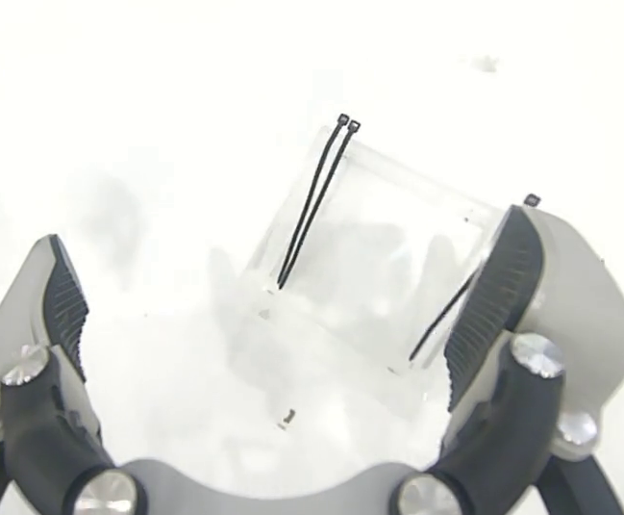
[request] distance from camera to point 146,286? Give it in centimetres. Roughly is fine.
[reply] 25 centimetres or so.
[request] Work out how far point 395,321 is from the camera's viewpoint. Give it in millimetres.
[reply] 223 millimetres or so.
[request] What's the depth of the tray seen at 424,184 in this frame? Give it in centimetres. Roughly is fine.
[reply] Roughly 22 centimetres from the viewpoint.
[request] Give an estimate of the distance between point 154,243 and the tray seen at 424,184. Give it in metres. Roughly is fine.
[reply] About 0.15 metres, straight-line.
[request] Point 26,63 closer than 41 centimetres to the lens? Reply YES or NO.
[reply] YES
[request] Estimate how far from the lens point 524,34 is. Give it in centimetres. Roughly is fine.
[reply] It's about 21 centimetres away.
